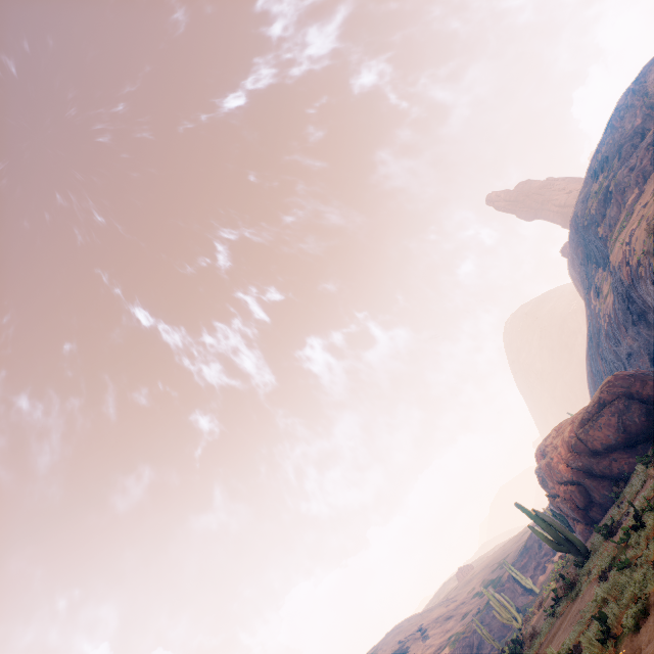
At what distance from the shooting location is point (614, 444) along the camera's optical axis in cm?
1925

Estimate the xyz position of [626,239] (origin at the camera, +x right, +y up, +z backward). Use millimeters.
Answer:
(30067, 8759, -32781)

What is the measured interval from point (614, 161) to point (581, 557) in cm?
5973

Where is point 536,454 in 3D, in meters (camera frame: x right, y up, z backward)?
(16.24, -9.84, -25.28)

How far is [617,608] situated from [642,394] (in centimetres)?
1896

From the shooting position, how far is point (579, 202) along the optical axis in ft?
206

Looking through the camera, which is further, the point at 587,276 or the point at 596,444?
the point at 587,276

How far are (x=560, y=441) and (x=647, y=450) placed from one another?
184 inches

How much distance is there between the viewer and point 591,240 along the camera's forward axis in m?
54.9

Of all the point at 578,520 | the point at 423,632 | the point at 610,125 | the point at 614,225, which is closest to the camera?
the point at 578,520

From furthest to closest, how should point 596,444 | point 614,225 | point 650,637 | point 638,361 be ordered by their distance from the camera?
1. point 614,225
2. point 638,361
3. point 596,444
4. point 650,637

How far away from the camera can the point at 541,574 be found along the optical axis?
4928 centimetres

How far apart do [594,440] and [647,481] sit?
9.93m

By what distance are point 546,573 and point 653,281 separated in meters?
47.2

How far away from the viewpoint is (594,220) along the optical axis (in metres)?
51.7

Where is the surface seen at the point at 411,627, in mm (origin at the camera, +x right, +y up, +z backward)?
(16186, -57778, -62781)

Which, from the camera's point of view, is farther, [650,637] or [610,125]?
[610,125]

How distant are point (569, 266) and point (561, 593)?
279 feet

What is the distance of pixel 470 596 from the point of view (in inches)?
2464

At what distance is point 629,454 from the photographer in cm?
1867

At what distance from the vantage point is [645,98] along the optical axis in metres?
46.2

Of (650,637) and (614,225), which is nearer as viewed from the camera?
(650,637)

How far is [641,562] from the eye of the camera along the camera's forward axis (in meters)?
6.25
